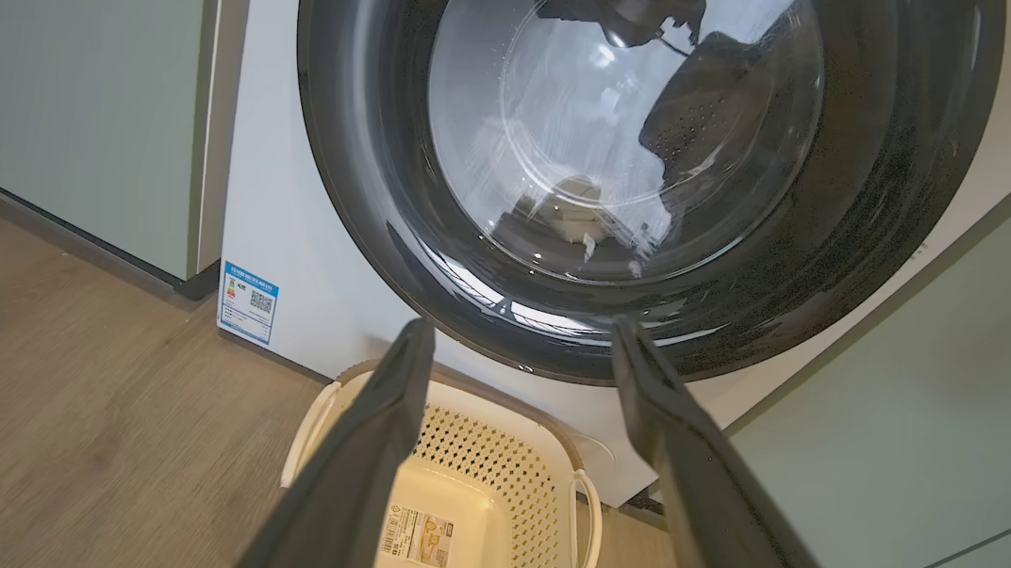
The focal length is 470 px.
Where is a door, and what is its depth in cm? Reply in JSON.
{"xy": [365, 170], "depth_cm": 39.8}
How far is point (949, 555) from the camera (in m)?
0.588
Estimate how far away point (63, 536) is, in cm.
40.9
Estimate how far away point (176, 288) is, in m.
0.630
